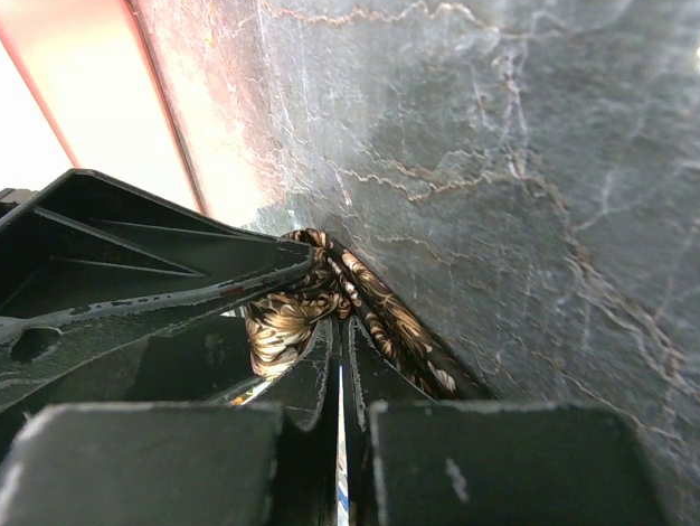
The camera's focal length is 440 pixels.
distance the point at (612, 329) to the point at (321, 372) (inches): 2
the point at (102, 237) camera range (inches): 5
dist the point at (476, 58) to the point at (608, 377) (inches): 2
